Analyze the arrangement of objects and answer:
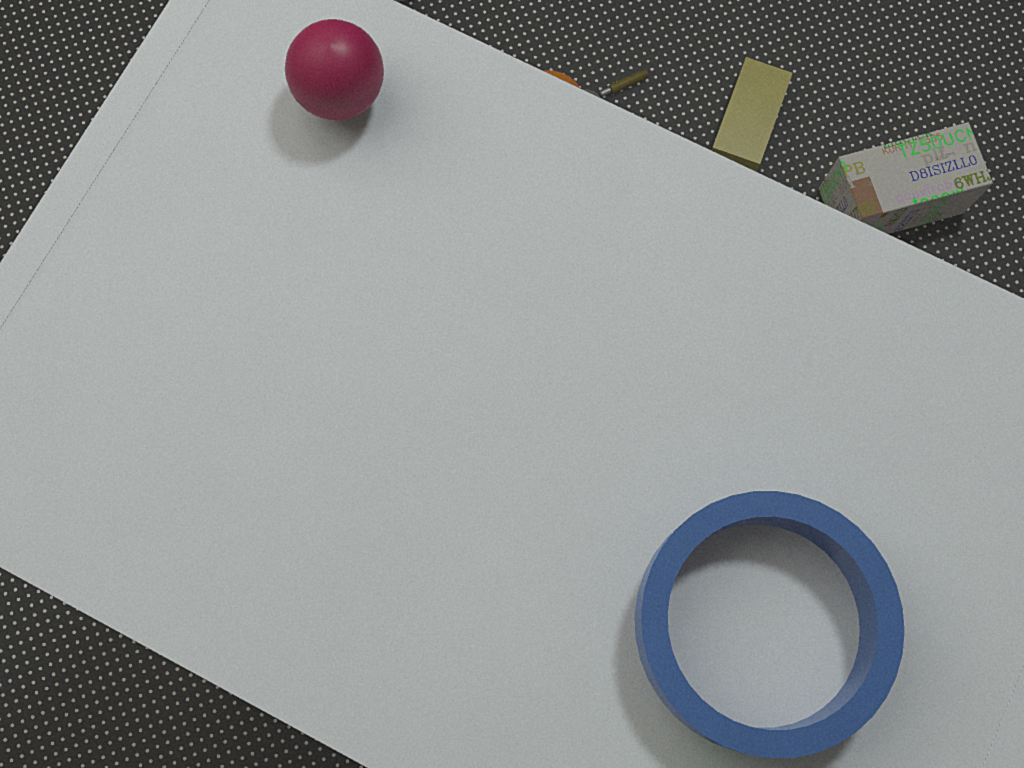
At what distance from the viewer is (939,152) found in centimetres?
112.3

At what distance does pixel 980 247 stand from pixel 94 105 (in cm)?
86.2

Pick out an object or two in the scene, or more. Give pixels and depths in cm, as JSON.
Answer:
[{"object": "block", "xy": [751, 113], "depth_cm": 118.1}]

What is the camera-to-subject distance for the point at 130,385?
1.622 feet

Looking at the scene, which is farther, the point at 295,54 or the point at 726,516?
the point at 295,54

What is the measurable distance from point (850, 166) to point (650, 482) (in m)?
0.720

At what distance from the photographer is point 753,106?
1.183 metres

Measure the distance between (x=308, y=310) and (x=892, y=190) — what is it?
29.82 inches

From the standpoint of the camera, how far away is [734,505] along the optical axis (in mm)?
460

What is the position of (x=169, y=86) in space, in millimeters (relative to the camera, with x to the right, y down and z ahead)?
(-144, -125, 524)

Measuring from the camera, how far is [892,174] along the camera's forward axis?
3.668 ft

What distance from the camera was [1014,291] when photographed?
1172mm

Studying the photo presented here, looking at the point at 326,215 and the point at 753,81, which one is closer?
the point at 326,215

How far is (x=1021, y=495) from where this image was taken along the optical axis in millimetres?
486

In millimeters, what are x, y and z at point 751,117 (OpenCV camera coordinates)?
(227, -252, 1180)

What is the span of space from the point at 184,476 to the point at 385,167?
0.491ft

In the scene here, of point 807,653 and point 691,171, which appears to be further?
point 691,171

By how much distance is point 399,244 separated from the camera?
0.509 m
